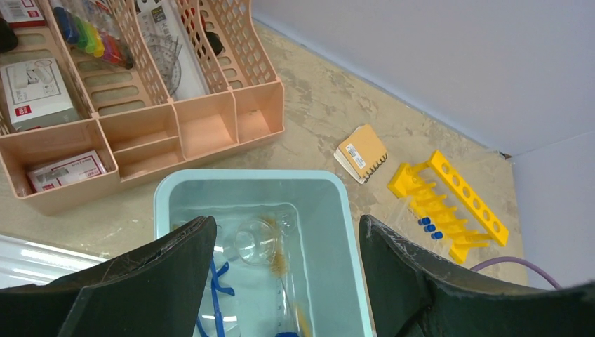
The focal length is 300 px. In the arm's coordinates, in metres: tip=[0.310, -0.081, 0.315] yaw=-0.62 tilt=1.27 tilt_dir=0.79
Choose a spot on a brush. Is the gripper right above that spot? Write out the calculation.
Brush: at (279, 269)
Where the gripper would land: (189, 268)
Error right in the image ≈ 0.117 m
Error up in the image ≈ 0.001 m
Image right, in the arm's axes = (cos(yaw), sin(yaw)) = (cos(-0.62), sin(-0.62)) = (0.814, -0.581)
Image up, in the arm's axes = (-sin(yaw), cos(yaw)) = (0.581, 0.814)
Move = error right × image right + error up × image up = 0.117 × (0.814, -0.581) + 0.001 × (0.581, 0.814) = (0.096, -0.067) m
New position = tip + move = (0.310, -0.081) + (0.096, -0.067) = (0.406, -0.148) m
Length of the move = √(0.096² + (-0.067)²) = 0.117 m
Lined up (within 0.02 m)? 0.117 ≥ 0.02, so no
